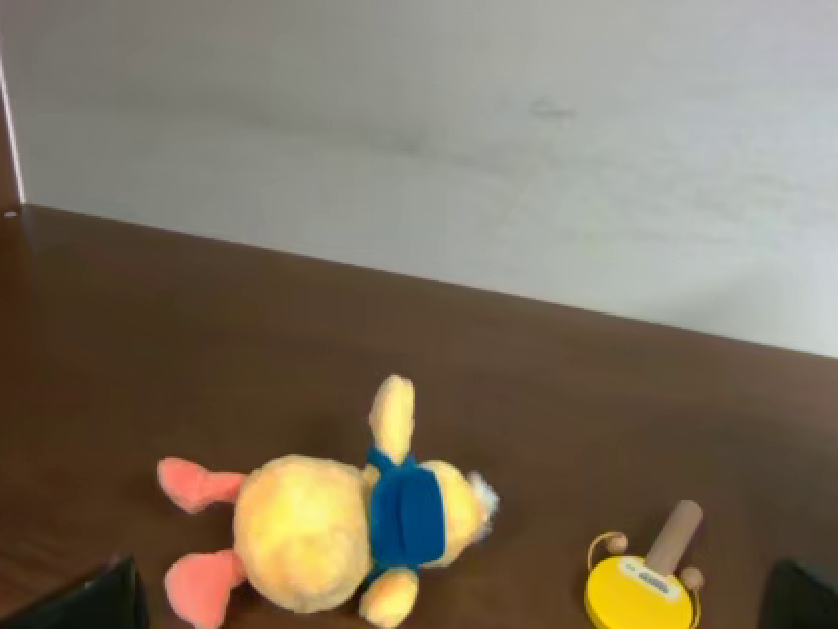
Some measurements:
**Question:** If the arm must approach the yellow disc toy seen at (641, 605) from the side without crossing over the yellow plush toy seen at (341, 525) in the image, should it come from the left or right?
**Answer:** right

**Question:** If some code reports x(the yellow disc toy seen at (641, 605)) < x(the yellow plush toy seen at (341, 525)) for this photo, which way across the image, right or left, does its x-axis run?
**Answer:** left

